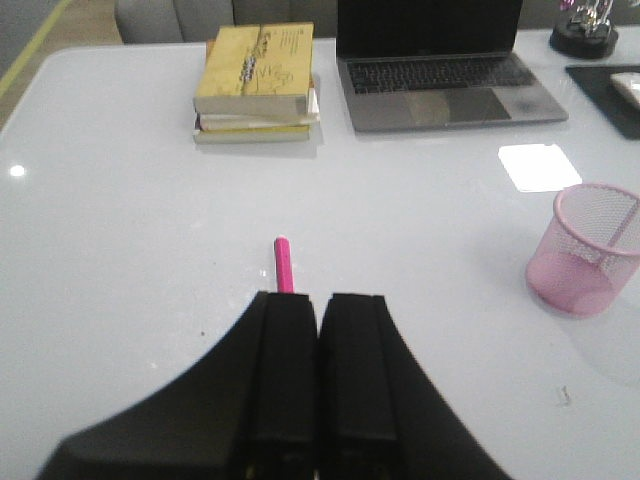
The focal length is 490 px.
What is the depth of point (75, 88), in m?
0.75
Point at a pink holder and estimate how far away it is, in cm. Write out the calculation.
Location: (585, 259)
Edge pixels: (564, 311), (615, 187)
Span in the image = √((615 - 564)² + (311 - 187)²) = 134 px
Actual span ≈ 12.2 cm
Depth = focal length · actual span / span in the image = 490 · 12.2 / 134 = 44.6 cm
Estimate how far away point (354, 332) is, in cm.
9.9
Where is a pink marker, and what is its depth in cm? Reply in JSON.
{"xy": [283, 250], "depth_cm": 50.1}
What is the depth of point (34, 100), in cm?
72.6
